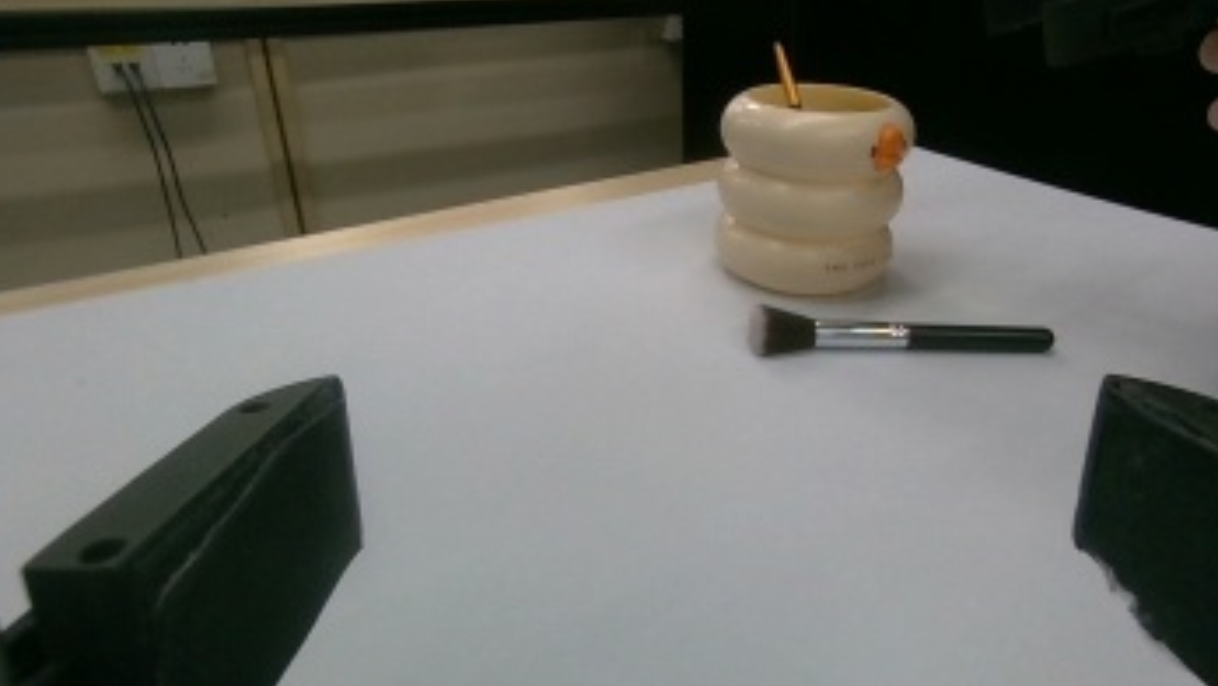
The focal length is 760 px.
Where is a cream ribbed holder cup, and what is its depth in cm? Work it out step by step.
Position in the image: (813, 183)
Opposite edges: (718, 183), (900, 194)
Span in the image = √((900 - 718)² + (194 - 183)²) = 182 px
True span ≈ 9.6 cm
Depth = focal length · true span / span in the image = 760 · 9.6 / 182 = 40.1 cm
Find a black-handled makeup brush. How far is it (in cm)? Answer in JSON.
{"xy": [901, 334], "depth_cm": 36.6}
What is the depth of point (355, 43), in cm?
145.8
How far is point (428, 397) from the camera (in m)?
0.327
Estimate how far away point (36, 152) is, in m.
1.210
